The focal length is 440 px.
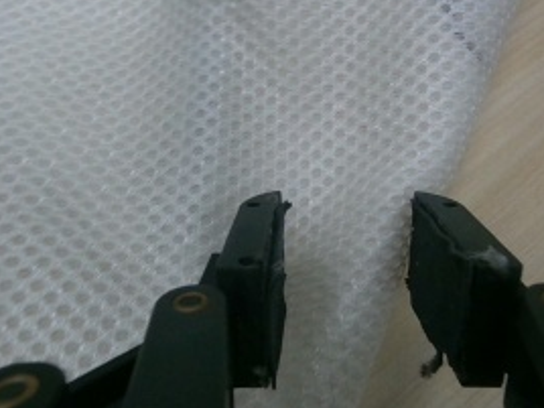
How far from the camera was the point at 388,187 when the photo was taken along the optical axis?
0.358ft

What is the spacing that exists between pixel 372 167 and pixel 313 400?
0.058 meters

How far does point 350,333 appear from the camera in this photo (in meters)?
0.097

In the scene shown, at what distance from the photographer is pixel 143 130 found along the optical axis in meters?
0.122

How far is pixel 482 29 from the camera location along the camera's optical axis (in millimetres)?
136

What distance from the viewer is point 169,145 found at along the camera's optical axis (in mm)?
119

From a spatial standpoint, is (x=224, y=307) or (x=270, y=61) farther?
(x=270, y=61)

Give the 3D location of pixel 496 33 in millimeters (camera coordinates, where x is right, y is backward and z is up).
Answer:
(73, -136, 56)

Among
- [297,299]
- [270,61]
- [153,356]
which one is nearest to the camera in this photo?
[153,356]

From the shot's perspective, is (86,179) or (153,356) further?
(86,179)

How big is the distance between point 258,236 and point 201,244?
1.19 inches

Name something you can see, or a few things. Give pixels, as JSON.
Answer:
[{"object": "mesh cloth", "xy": [187, 106]}]

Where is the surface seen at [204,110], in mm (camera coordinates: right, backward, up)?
(-19, -126, 26)

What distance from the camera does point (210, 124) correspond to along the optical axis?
120mm

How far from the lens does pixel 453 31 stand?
13.6 cm

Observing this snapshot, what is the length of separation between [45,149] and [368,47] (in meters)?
0.098

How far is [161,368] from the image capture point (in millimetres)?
58

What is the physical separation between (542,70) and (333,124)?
0.076m
